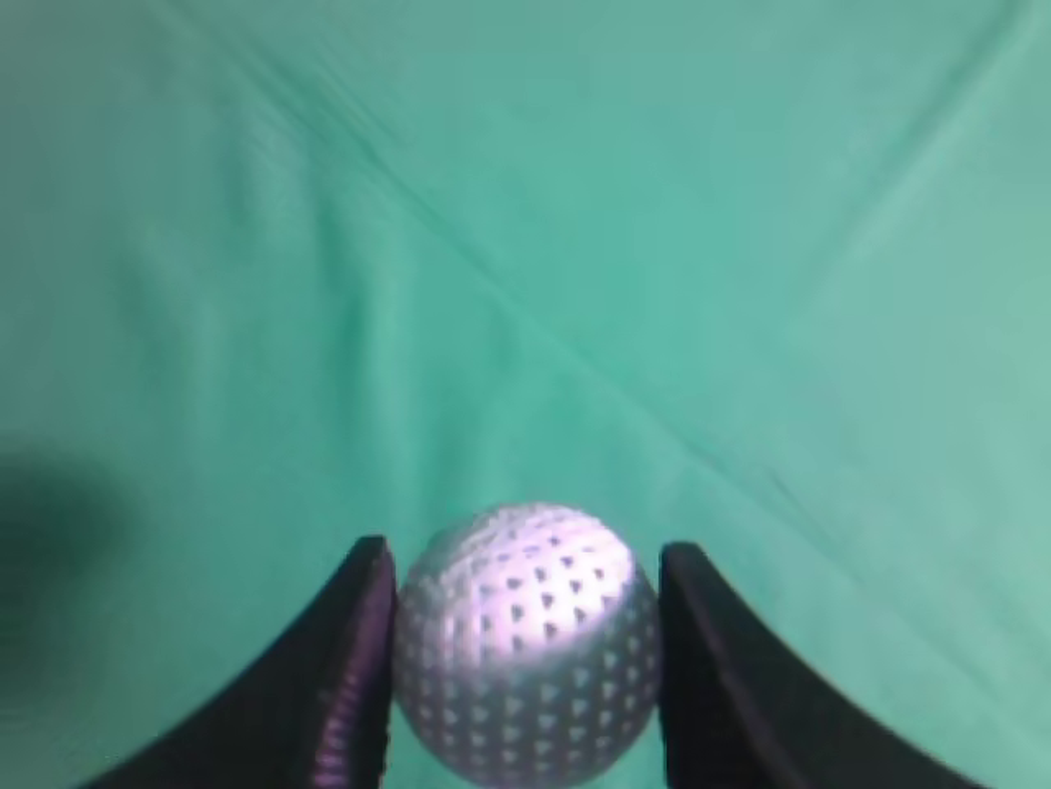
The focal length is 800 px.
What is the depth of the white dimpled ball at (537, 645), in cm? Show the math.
True size ≈ 3.4 cm
Opposite edges: (396, 645), (659, 645)
Apparent size = 659 − 396 = 263 px
Depth = focal length × true size ÷ apparent size = 800 × 3.4 ÷ 263 = 10.3 cm
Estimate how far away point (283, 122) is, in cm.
31.3
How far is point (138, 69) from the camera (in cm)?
31.6
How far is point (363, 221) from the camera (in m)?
0.310
